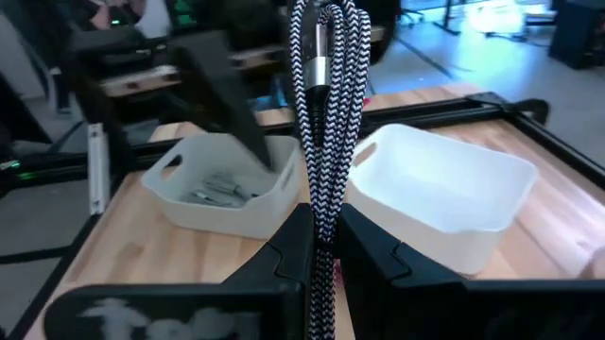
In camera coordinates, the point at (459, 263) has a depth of 0.325 metres.
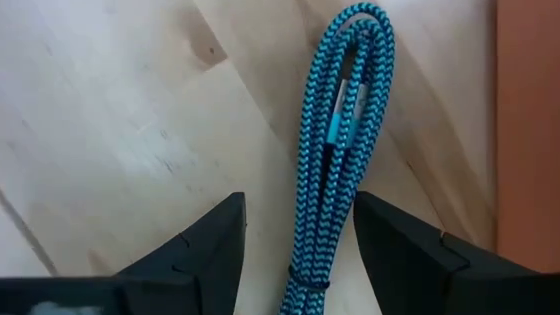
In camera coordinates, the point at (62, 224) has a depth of 0.105 metres.
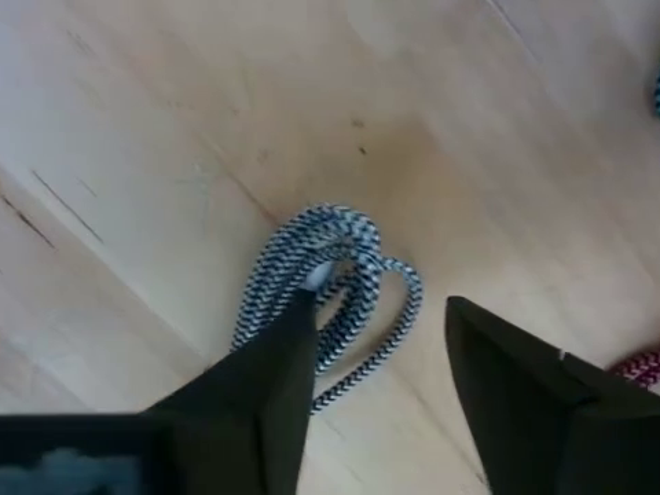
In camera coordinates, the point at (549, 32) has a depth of 0.092 metres.
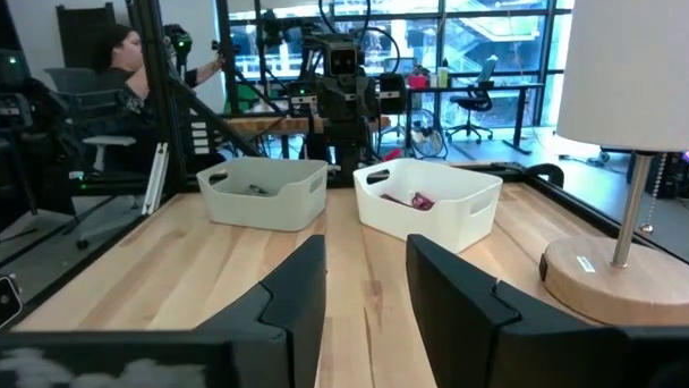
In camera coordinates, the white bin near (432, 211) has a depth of 0.471 metres.
